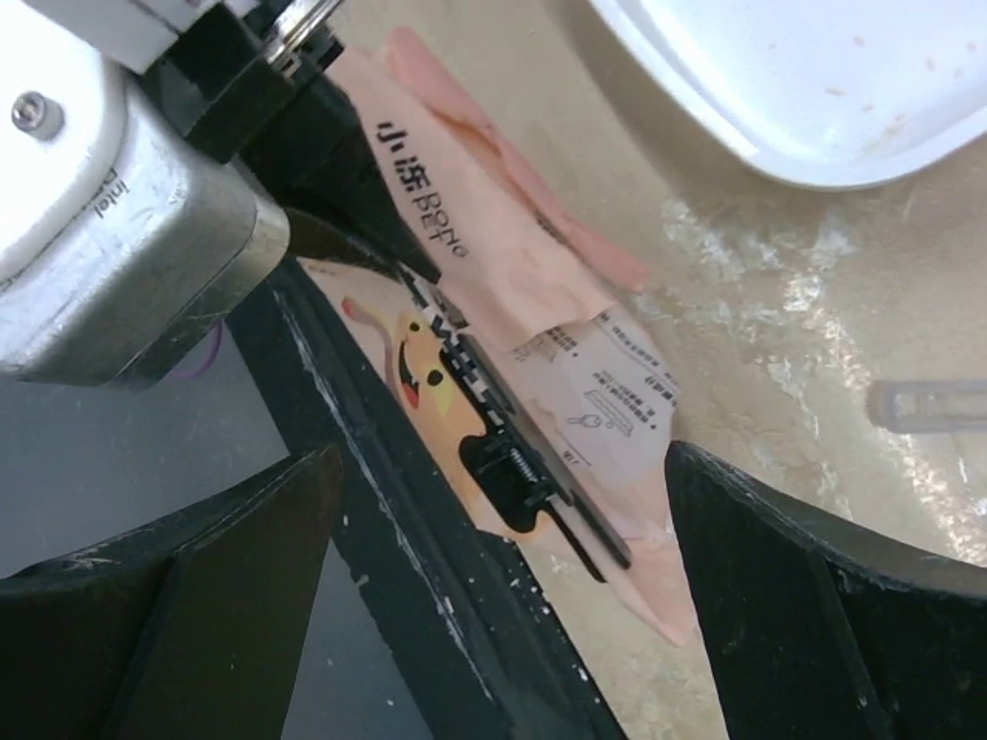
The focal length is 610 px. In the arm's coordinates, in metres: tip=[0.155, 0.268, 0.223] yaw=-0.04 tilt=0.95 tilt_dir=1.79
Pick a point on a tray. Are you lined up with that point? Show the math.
Tray: at (838, 93)
Going straight down, the gripper lands at: (582, 431)
Error right in the picture ≈ 0.110 m
Error up in the picture ≈ 0.169 m
Picture right, in the arm's axes = (cos(yaw), sin(yaw)) = (cos(-0.04), sin(-0.04)) = (0.999, -0.040)
Picture up, in the arm's axes = (-sin(yaw), cos(yaw)) = (0.040, 0.999)
Move = error right · picture right + error up · picture up = 0.110 · (0.999, -0.040) + 0.169 · (0.040, 0.999) = (0.117, 0.164) m
Goal = tip + move = (0.155, 0.268) + (0.117, 0.164) = (0.272, 0.432) m
Distance to move = √(0.117² + 0.164²) = 0.201 m
Lined up (within 0.02 m)? 0.201 ≥ 0.02, so no
